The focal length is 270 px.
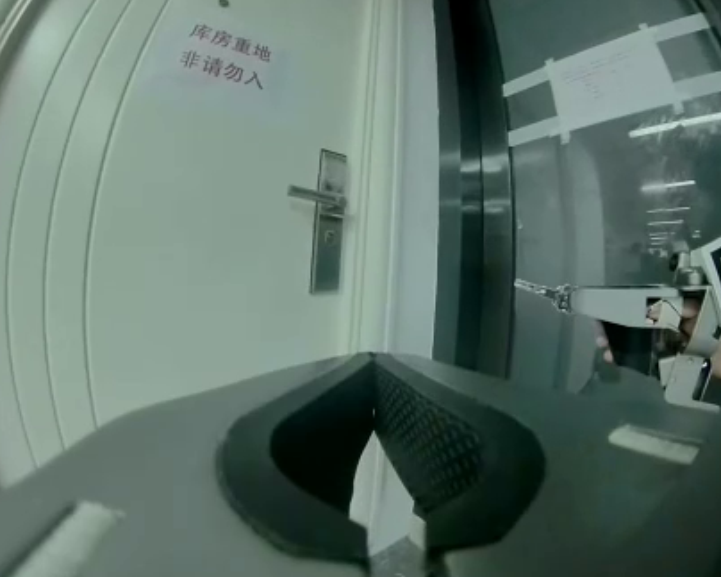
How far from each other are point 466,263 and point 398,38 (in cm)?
72.7

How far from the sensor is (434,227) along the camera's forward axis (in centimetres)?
75.4

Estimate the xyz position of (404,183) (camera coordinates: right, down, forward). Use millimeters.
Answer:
(116, -277, 666)

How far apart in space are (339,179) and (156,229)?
0.40 metres

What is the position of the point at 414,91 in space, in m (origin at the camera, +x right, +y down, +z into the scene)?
(0.165, -0.590, 0.663)

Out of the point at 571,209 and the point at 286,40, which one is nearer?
the point at 286,40

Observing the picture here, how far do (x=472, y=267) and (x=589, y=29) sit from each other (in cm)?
83.2

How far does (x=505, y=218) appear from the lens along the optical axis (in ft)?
2.31

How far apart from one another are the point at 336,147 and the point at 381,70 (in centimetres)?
28.0

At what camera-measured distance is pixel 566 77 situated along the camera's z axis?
49.3 cm

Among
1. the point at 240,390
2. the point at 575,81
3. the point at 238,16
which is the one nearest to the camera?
the point at 240,390

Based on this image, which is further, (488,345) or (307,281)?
(488,345)

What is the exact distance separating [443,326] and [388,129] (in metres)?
0.57

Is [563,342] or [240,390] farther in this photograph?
[563,342]

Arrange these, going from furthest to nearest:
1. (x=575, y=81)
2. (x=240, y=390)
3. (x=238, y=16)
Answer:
1. (x=575, y=81)
2. (x=238, y=16)
3. (x=240, y=390)

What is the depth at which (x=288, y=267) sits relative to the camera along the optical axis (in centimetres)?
56.4

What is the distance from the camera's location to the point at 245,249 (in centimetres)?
51.2

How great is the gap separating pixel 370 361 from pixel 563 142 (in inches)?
32.22

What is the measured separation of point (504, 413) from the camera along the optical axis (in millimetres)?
68

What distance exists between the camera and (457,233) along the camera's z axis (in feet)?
2.35

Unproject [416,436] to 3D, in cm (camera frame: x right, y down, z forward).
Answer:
(1.8, 5.0, 8.8)

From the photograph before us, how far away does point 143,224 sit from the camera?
40.6cm

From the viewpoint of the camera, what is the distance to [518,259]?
700 mm
